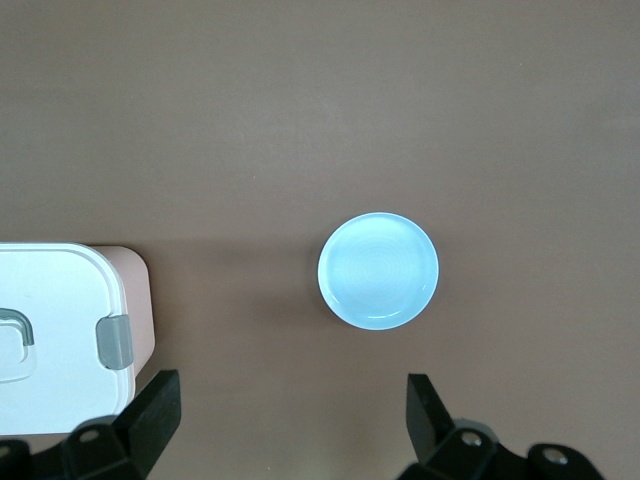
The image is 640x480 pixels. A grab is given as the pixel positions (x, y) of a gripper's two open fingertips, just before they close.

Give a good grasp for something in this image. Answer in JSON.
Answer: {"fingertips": [[385, 246], [392, 200]]}

